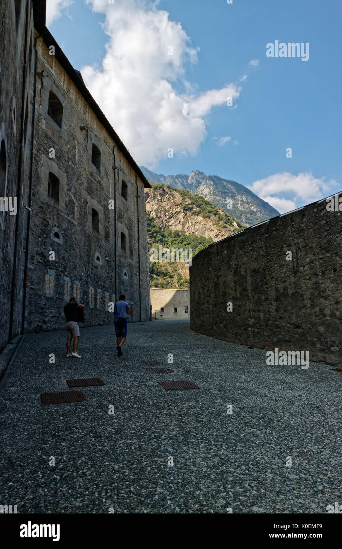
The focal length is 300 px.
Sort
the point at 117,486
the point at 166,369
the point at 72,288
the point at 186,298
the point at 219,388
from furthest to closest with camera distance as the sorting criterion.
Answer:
the point at 186,298 → the point at 72,288 → the point at 166,369 → the point at 219,388 → the point at 117,486

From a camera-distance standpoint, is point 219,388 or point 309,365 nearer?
point 219,388

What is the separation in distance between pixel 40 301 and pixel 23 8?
352 inches

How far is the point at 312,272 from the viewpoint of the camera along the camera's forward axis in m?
6.98

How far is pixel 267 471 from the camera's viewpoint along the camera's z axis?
2.29m

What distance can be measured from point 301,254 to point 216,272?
3827 millimetres

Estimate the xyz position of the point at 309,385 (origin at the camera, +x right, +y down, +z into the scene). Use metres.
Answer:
(2.32, 1.86, 5.00)

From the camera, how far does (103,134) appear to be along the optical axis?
20.0 metres

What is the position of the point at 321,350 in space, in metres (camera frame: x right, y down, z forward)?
(3.37, 1.71, 6.71)

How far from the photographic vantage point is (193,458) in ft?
8.05

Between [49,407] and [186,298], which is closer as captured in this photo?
[49,407]

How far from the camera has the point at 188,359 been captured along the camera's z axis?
6918mm

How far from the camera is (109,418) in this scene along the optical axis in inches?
127

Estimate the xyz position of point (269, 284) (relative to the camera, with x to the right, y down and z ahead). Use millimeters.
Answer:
(2672, 285, 8148)

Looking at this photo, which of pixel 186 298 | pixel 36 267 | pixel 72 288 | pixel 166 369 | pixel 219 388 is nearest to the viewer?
pixel 219 388

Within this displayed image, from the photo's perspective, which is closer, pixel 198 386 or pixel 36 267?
pixel 198 386

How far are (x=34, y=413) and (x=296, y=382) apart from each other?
4162mm

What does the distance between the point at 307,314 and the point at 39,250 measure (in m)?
9.90

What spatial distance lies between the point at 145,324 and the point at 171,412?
50.7 feet

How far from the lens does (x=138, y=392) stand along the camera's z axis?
13.8 feet

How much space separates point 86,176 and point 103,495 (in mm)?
16965

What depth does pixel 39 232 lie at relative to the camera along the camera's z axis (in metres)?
12.0

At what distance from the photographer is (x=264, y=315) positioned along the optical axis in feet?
27.0
